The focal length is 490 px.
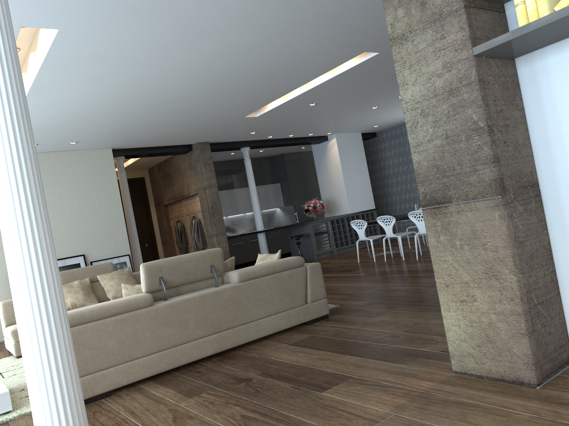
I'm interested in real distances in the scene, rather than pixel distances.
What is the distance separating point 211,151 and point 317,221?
3.00 meters

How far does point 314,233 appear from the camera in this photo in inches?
464

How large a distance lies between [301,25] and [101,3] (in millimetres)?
2004

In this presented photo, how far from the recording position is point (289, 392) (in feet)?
10.3

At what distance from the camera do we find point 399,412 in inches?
99.8

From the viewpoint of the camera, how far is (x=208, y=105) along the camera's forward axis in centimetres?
741

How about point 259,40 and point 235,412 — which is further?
point 259,40

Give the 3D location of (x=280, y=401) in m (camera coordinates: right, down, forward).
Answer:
(-0.03, 1.15, 3.01)

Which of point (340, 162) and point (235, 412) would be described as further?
point (340, 162)

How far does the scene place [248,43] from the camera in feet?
17.1

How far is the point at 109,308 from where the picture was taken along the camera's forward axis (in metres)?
3.83

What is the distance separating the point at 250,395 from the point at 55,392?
1.61m

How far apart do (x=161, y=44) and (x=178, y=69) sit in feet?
2.59

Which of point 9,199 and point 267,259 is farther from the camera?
point 267,259

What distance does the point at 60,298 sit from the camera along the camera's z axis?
1.90m

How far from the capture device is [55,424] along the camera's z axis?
1813 millimetres

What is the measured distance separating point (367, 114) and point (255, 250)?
4897 mm

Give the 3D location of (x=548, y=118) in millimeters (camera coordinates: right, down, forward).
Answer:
(1433, -514, 2673)

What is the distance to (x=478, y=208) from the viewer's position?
2.64 m

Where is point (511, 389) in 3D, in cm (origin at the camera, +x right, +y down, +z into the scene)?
(119, 92, 257)

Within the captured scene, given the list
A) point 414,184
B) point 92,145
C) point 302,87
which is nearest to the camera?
point 302,87

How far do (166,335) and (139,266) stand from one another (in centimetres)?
586

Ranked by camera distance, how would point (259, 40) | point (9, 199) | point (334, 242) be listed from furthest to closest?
point (334, 242) → point (259, 40) → point (9, 199)
